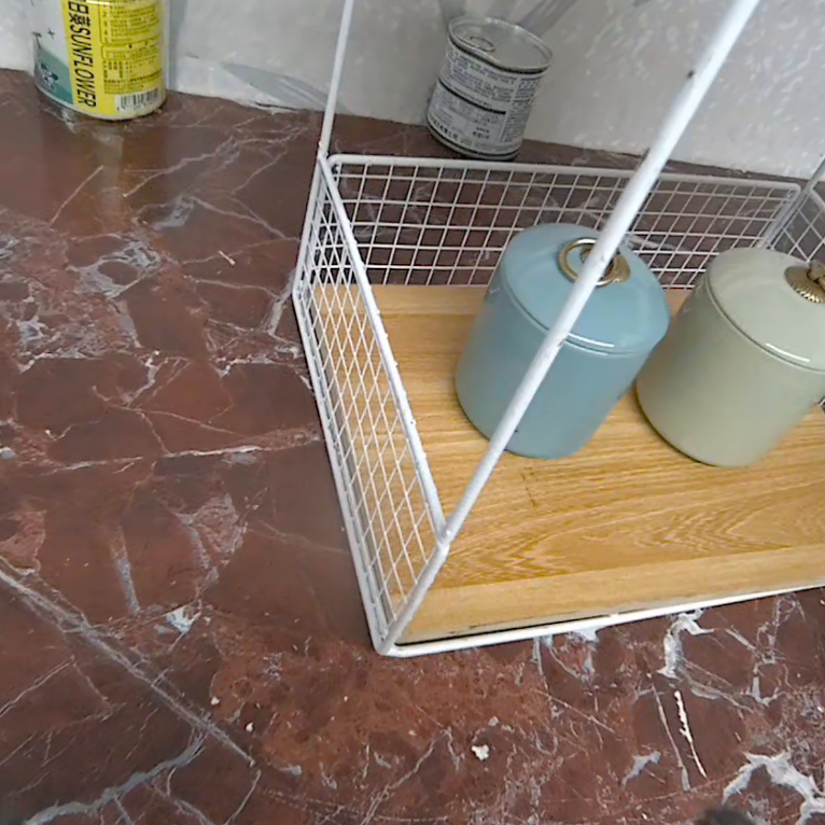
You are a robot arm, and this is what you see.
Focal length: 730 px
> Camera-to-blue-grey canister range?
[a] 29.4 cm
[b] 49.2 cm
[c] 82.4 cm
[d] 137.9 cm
a
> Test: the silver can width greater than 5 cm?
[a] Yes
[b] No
a
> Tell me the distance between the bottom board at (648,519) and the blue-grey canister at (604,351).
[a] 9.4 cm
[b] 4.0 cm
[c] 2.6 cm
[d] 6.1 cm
a
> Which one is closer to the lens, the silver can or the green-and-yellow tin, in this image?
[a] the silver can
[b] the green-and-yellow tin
b
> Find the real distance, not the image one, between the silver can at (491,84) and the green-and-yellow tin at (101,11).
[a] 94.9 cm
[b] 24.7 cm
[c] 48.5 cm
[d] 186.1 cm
b
